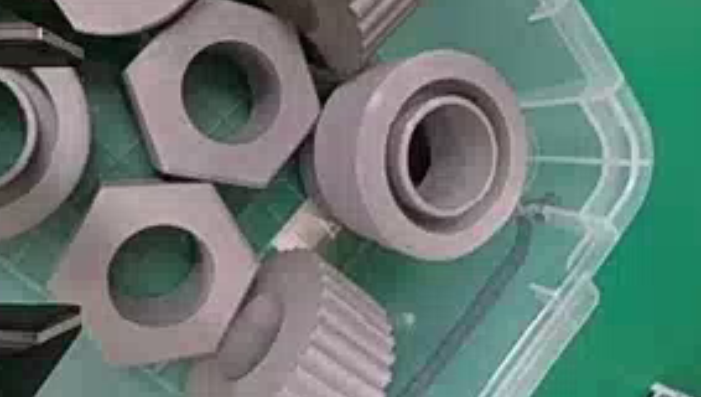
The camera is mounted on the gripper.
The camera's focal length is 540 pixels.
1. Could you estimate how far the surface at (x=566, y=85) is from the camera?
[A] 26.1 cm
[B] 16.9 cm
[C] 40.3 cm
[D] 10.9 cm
A
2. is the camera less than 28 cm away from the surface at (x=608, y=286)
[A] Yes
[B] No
B
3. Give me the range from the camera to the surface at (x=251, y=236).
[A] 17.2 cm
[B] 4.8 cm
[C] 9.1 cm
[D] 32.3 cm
D
